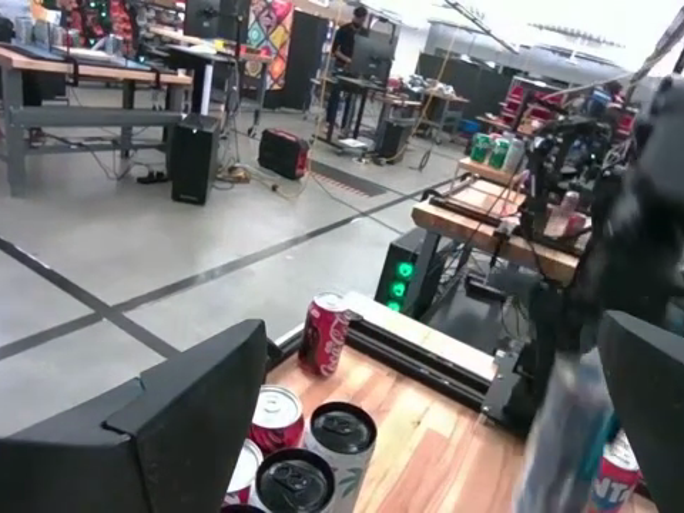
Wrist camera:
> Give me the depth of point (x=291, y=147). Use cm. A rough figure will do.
Its depth is about 461cm.
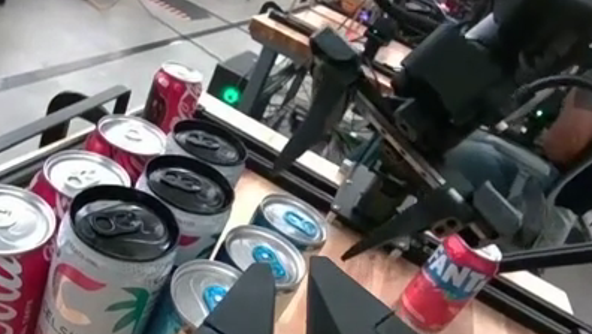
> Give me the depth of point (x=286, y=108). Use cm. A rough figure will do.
Its depth is about 284cm.
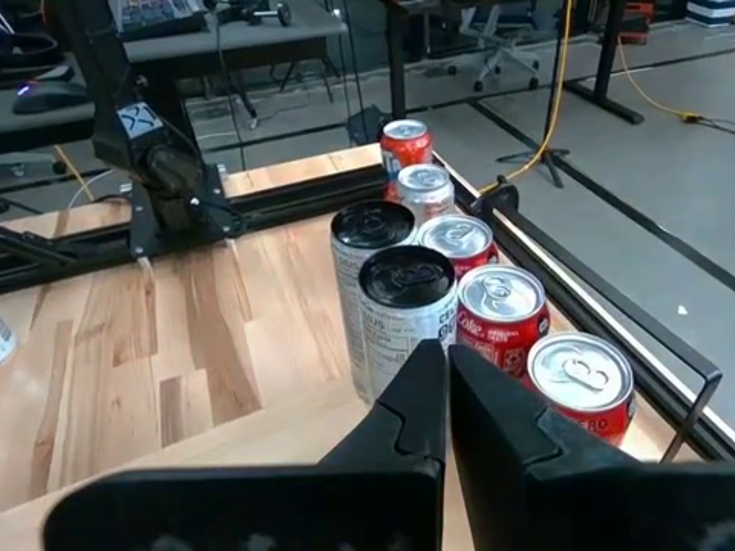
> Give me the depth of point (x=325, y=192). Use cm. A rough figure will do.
Its depth is about 74cm.
